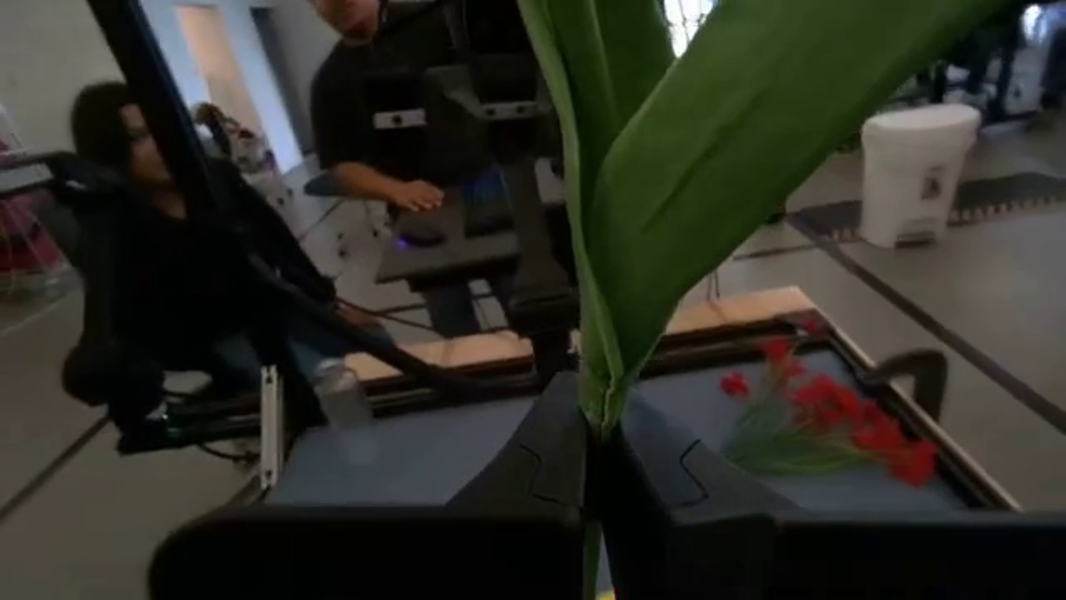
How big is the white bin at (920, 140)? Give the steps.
True span ≈ 64.2 cm
Opposite edges: (919, 241), (922, 109)
Span in the image = sqrt((922 - 919)^2 + (241 - 109)^2) = 132 px
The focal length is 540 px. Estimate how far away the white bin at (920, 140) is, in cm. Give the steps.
Distance = focal length * true span / span in the image = 540 * 64.2 / 132 = 262.6 cm
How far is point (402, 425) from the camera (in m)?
0.727
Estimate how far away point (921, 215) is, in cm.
266.6
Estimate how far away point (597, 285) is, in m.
0.085
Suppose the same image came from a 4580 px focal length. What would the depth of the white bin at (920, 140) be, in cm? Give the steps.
Distance = focal length * true span / span in the image = 4580 * 64.2 / 132 = 2227.5 cm
